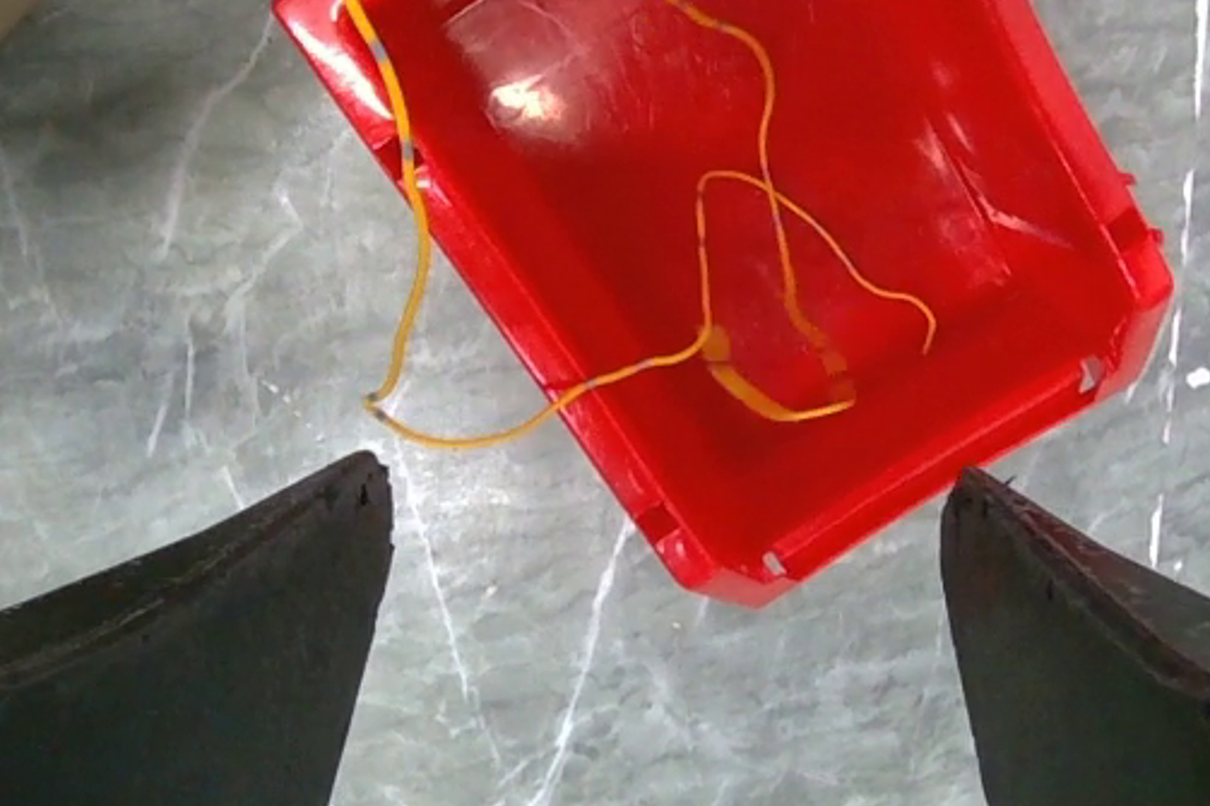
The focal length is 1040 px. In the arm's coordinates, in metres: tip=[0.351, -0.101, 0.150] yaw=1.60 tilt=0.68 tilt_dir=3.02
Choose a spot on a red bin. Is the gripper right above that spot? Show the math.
Red bin: pixel (896, 63)
Where the gripper would land: (632, 317)
Error right in the image ≈ 0.069 m
Error up in the image ≈ 0.066 m
Image right, in the arm's axes = (cos(yaw), sin(yaw)) = (cos(1.60), sin(1.60)) = (-0.029, 1.000)
Image up, in the arm's axes = (-sin(yaw), cos(yaw)) = (-1.000, -0.029)
Move = error right × image right + error up × image up = 0.069 × (-0.029, 1.000) + 0.066 × (-1.000, -0.029) = (-0.068, 0.067) m
Target = tip + move = (0.351, -0.101) + (-0.068, 0.067) = (0.283, -0.034) m
Distance to move = √((-0.068)² + 0.067²) = 0.095 m
Lined up (within 0.02 m)? 0.095 ≥ 0.02, so no
